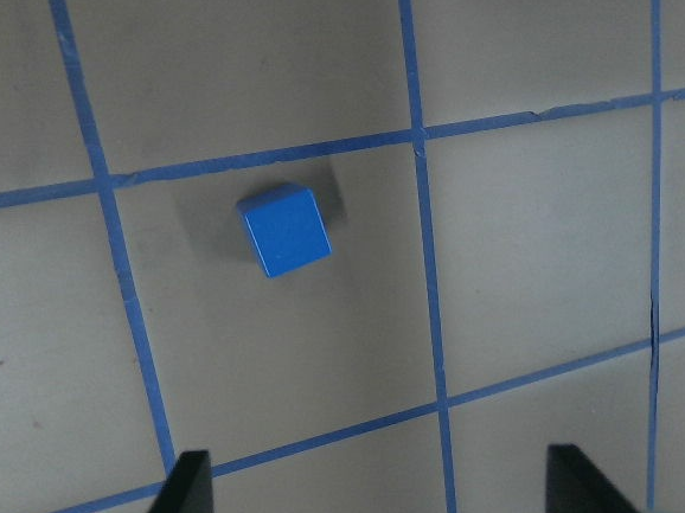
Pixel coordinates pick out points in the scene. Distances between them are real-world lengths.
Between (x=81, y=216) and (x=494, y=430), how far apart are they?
40.4 centimetres

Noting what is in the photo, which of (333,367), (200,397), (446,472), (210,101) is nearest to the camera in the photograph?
(210,101)

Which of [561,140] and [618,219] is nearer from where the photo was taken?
[561,140]

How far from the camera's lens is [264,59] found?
392 millimetres

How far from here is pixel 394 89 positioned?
0.425 m

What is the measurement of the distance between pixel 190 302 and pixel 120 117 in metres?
0.139

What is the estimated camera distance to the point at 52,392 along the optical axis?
39.2 centimetres

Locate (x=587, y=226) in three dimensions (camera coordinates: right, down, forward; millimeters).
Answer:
(223, -27, 507)

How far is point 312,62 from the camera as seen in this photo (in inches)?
15.82

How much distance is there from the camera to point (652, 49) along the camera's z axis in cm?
49.0

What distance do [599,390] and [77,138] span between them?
0.517m

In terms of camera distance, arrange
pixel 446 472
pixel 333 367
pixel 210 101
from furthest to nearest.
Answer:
pixel 446 472, pixel 333 367, pixel 210 101

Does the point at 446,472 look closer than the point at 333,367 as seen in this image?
No

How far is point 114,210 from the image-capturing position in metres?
0.381

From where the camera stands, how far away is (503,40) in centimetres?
44.5

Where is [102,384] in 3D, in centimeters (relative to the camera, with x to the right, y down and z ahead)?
(-17.6, 9.4, 40.2)

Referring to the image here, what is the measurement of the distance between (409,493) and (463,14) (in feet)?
1.359

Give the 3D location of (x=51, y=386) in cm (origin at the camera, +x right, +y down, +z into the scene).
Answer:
(-20.9, 9.4, 39.1)

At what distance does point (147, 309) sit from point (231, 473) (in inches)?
6.10

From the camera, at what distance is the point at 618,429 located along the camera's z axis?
1.873ft

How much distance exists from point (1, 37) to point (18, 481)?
1.012 ft

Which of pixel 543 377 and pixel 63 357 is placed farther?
pixel 543 377

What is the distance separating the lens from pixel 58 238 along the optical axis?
373mm
